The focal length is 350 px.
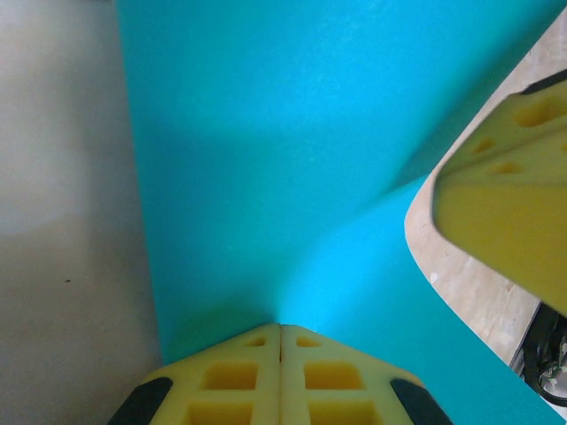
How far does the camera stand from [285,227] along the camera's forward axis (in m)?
0.093

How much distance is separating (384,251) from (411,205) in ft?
0.078

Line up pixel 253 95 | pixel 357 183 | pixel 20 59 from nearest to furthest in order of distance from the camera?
pixel 20 59 < pixel 253 95 < pixel 357 183

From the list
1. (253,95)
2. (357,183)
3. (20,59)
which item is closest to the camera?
(20,59)

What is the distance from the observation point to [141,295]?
0.070 m

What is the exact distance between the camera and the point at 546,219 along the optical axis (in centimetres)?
6.3

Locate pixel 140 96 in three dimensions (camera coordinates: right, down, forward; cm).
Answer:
(-2.5, -2.2, 6.3)

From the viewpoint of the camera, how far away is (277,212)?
90 mm

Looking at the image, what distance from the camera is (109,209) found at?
65mm

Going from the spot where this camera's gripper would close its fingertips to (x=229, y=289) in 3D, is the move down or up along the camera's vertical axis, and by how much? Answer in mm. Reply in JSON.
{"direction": "up", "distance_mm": 17}

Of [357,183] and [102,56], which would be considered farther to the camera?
[357,183]

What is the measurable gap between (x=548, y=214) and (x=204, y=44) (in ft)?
0.235

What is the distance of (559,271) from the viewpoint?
0.213ft

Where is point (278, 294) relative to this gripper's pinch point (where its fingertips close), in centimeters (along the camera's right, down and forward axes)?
(-0.1, -1.3, 0.0)

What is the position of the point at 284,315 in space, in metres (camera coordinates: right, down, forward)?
(0.002, 0.028, 0.098)

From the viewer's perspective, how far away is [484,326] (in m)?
0.213

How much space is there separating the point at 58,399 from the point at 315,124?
8.4cm

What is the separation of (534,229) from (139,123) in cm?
7.7

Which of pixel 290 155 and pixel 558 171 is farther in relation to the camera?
pixel 290 155

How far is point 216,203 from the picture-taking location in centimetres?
7.6

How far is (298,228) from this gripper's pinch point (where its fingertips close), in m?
0.031

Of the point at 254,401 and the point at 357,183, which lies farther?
the point at 357,183

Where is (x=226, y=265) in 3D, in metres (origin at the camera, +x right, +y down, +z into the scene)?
(-0.012, 0.011, 0.080)

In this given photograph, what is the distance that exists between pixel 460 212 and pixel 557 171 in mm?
19

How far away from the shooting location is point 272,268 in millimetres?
91

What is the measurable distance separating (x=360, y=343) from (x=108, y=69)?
0.107m

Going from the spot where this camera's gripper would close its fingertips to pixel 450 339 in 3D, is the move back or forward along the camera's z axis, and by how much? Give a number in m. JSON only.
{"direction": "forward", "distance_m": 0.029}
